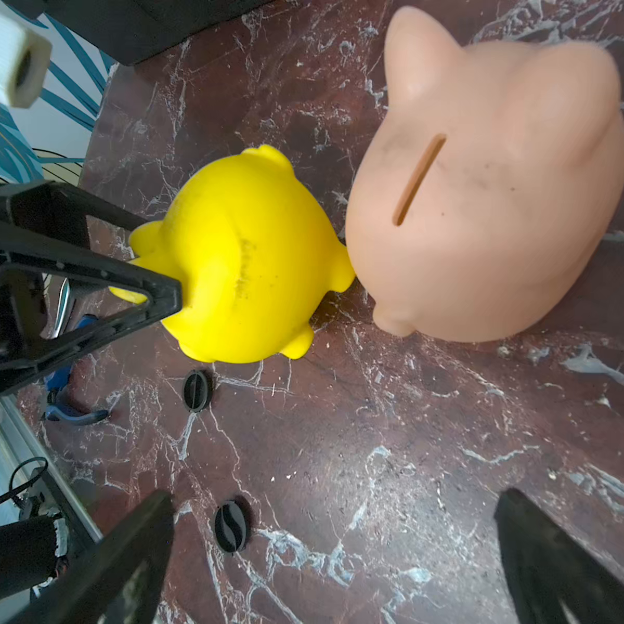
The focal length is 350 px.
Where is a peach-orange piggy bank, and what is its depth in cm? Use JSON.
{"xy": [492, 176], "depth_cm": 11.3}
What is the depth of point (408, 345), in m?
0.222
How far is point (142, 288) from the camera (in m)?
0.161
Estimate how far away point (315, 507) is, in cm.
24.1
